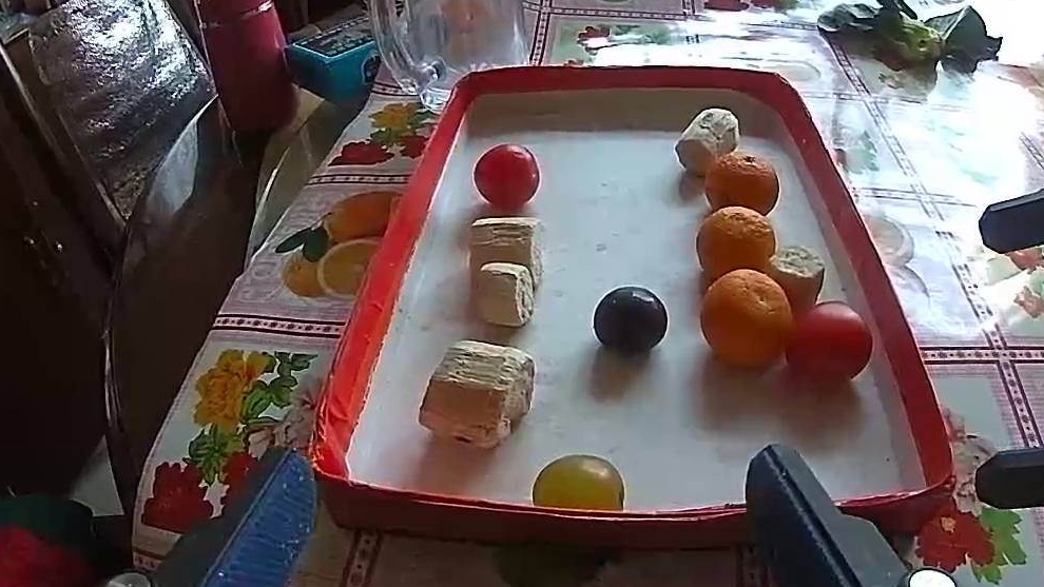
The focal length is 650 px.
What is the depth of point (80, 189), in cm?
57.2
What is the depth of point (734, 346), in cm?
22.6
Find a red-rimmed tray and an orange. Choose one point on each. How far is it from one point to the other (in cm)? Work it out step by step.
Red-rimmed tray: pixel (680, 423), depth ≈ 22.4 cm
Orange: pixel (746, 308), depth ≈ 22.5 cm
Difference across the image ≈ 4.7 cm
Depth difference = 22.5 − 22.4 = 0.1 cm
Total distance = √(difference across the image² + depth difference²) = √(4.7² + 0.1²) = 4.7 cm
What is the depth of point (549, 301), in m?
0.276
